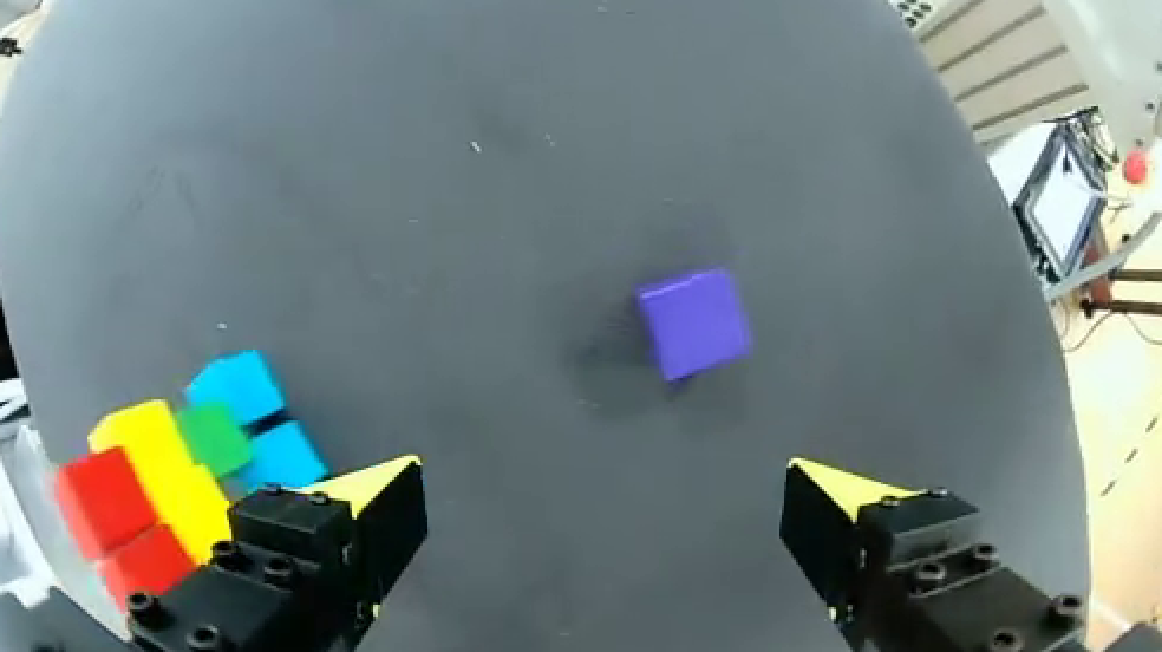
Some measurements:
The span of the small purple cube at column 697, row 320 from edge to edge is 1.2 inches.
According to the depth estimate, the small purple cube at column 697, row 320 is 6.1 inches from the camera.
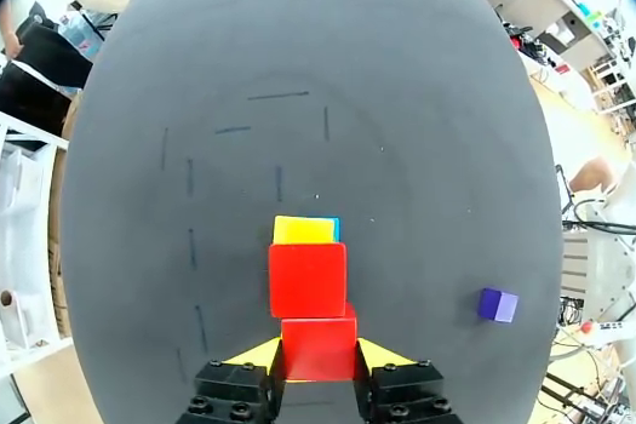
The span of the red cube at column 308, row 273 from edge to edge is 1.2 inches.
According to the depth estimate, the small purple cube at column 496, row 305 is 7.9 inches from the camera.
